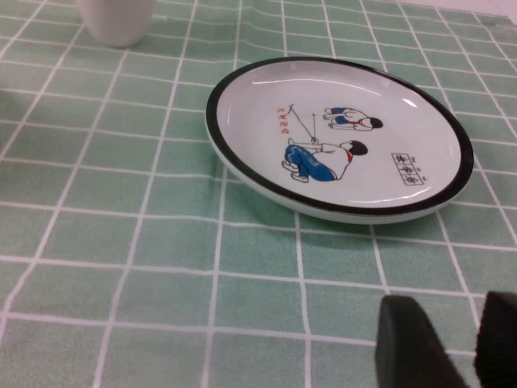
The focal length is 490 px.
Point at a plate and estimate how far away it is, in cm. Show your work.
Location: (333, 136)
Edges: (206, 110), (471, 171)
Apparent size = sqrt((471 - 206)**2 + (171 - 110)**2) = 272 px
Real size ~ 18.8 cm
Distance = focal length * real size / apparent size = 490 * 18.8 / 272 = 33.9 cm
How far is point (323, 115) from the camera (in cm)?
39.0
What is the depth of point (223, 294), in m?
0.261
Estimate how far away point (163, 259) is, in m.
0.273
